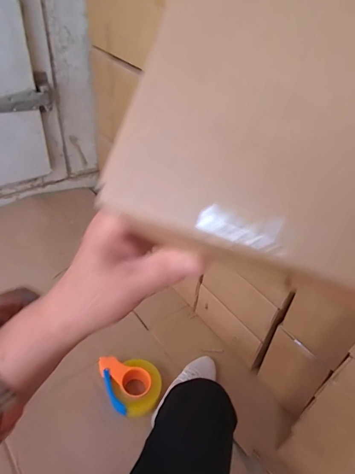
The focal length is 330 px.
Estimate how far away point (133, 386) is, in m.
0.860
